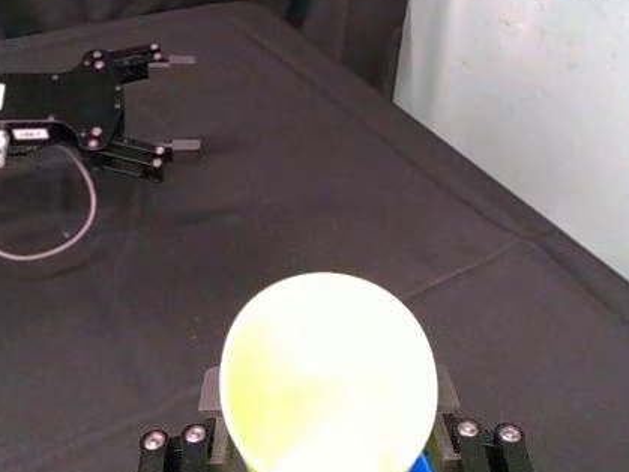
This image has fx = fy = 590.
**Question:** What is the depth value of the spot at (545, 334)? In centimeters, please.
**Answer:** 40.7

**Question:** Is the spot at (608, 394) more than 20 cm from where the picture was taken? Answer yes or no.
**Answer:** yes

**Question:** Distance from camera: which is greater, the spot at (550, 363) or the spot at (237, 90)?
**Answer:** spot at (237, 90)

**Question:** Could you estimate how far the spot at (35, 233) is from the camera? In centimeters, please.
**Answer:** 46.0

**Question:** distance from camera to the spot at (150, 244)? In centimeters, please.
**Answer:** 45.7

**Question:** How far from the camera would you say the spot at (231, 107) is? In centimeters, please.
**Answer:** 61.5

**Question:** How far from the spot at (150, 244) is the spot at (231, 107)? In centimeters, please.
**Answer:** 21.6

